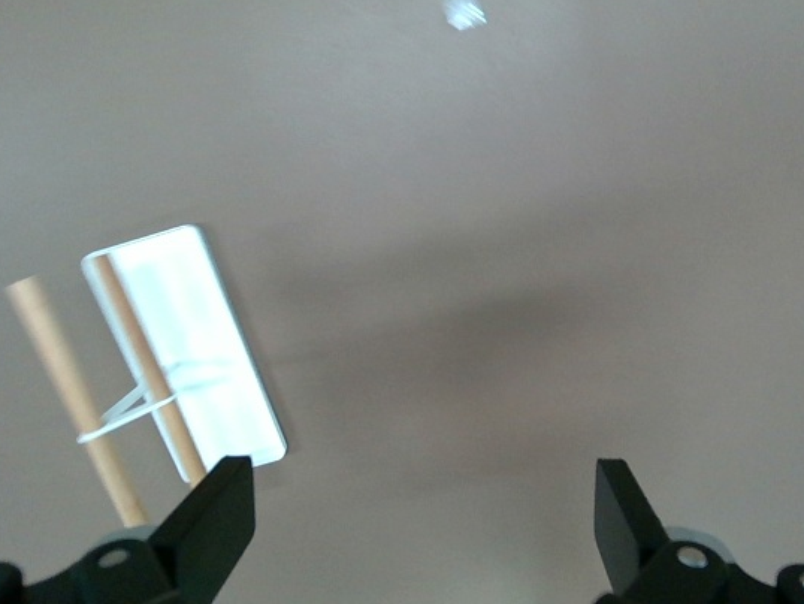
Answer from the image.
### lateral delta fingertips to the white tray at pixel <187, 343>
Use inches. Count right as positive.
-10

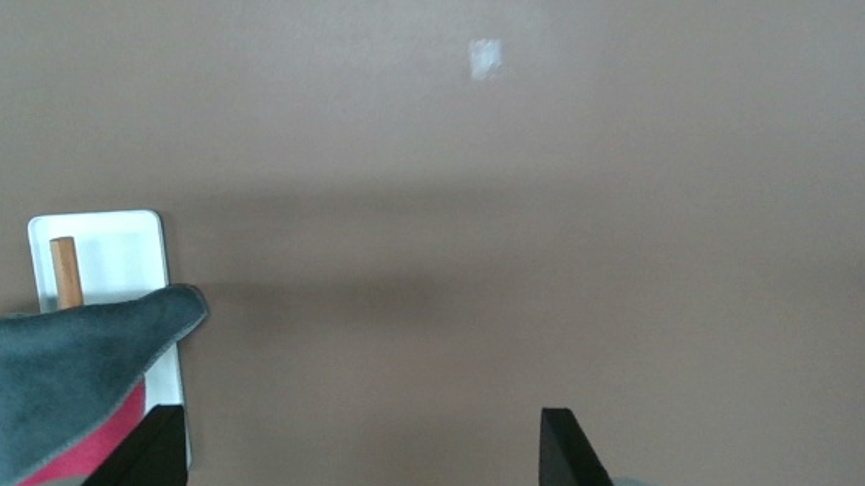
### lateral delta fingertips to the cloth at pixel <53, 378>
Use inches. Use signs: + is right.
-9

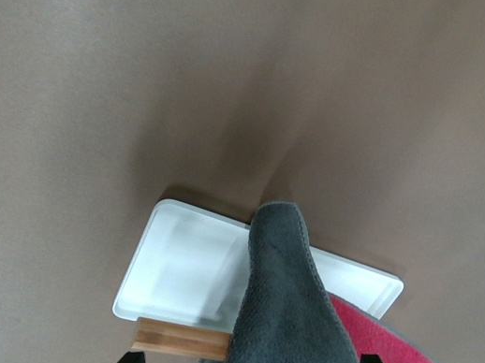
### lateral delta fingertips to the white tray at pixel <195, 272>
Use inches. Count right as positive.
-2

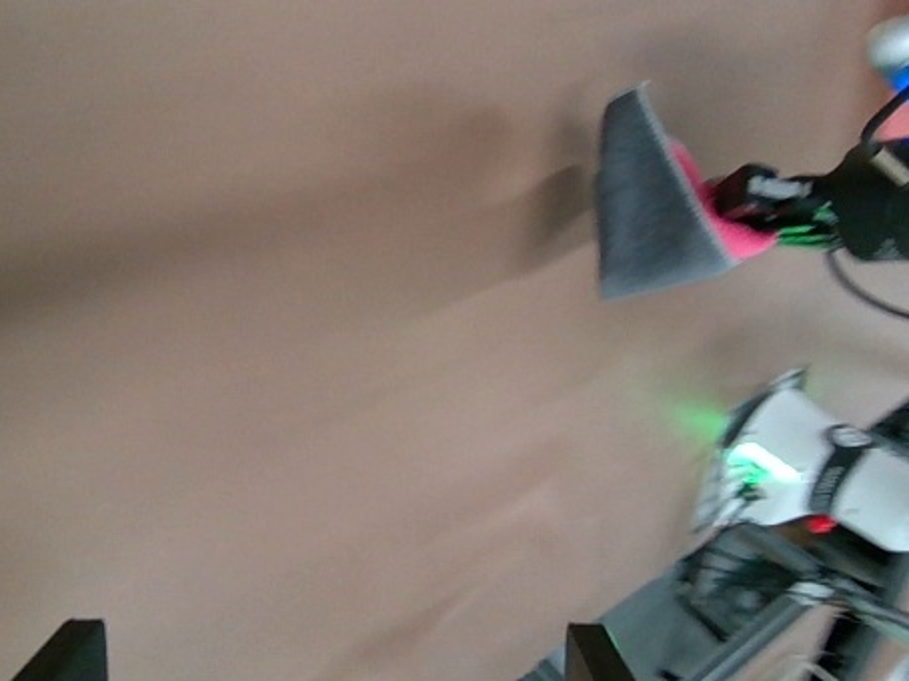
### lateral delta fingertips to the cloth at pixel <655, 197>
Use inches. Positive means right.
8

